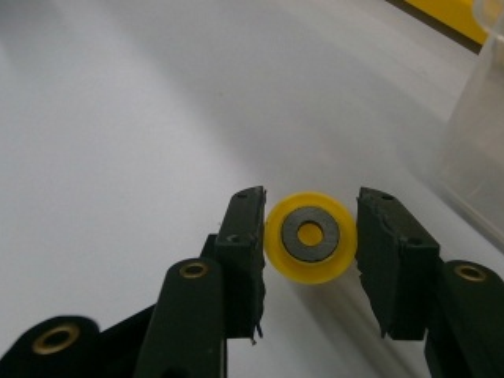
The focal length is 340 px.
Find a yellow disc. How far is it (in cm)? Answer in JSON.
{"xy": [306, 271], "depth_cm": 8.6}
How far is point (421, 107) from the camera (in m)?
0.160
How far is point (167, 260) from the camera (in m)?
0.140
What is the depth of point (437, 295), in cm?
6.7
